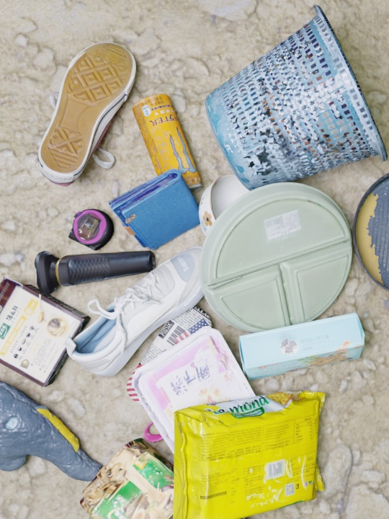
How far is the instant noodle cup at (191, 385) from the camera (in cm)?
92.2
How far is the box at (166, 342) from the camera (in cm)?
96.3
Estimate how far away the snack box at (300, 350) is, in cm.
94.5
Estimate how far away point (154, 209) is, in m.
0.904
